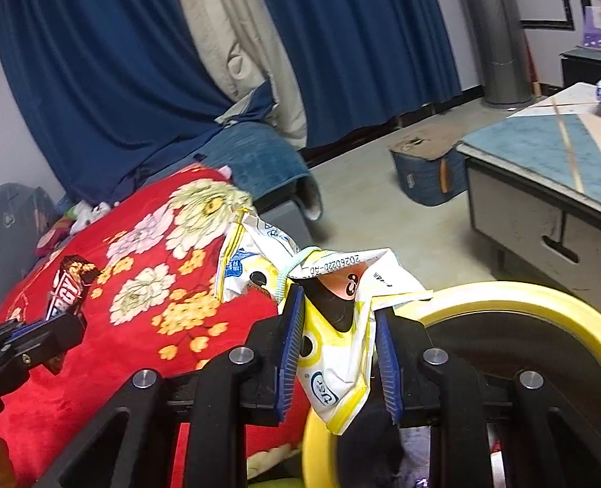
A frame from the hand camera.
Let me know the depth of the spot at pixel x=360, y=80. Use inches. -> Around 68.1 inches.
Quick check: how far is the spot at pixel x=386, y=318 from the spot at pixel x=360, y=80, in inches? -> I get 76.4 inches.
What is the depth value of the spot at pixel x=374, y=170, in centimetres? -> Close to 165.0 centimetres.
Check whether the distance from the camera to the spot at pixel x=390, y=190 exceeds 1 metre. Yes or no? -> Yes
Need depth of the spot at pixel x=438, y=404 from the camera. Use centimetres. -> Approximately 6.3 centimetres.
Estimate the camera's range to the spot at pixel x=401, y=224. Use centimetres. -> The camera is 121.4 centimetres from the spot at pixel x=401, y=224.
